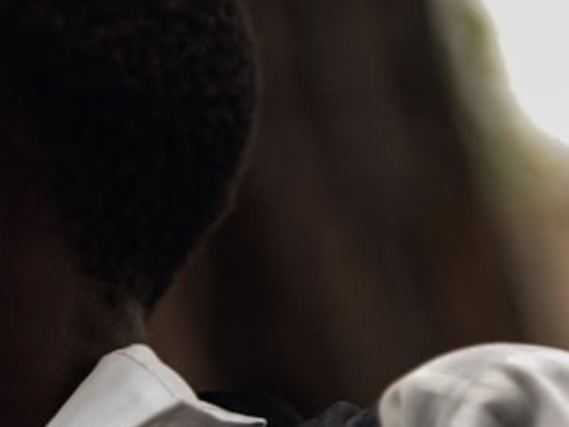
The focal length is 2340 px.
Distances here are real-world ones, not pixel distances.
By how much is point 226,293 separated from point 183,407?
2080mm

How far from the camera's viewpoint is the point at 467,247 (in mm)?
3807

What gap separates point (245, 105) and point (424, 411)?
420 millimetres

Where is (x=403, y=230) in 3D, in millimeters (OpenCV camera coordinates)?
(190, 27, 3762)

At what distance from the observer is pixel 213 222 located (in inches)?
70.1

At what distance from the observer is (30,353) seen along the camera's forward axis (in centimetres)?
160

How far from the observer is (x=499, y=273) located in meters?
3.84

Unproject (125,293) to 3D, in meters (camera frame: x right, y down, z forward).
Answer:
(-0.11, 0.06, 1.69)

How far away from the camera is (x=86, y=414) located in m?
1.51

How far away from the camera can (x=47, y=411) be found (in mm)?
1600

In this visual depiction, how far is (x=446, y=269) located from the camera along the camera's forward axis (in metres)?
3.79

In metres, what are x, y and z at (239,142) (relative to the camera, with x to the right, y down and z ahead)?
(-0.03, -0.05, 1.76)

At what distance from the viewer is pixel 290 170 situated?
11.8 feet

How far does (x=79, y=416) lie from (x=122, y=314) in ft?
0.58

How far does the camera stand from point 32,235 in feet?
5.32

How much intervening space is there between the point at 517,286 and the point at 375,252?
0.29 m
